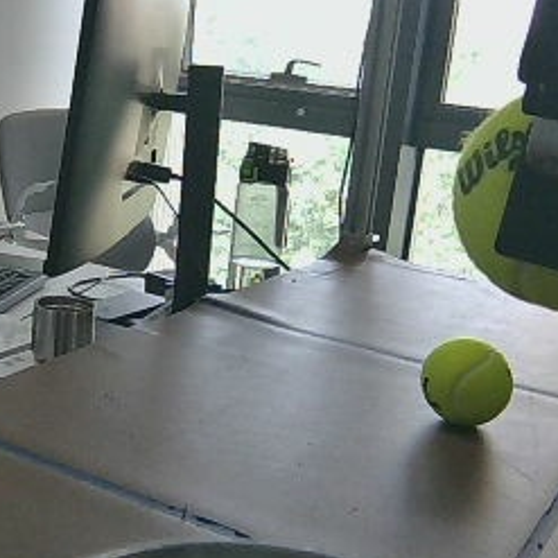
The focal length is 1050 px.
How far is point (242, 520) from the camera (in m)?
0.623
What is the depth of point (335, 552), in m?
0.595
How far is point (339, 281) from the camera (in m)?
1.229
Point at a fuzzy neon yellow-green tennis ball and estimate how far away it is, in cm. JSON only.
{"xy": [464, 376], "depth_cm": 78.0}
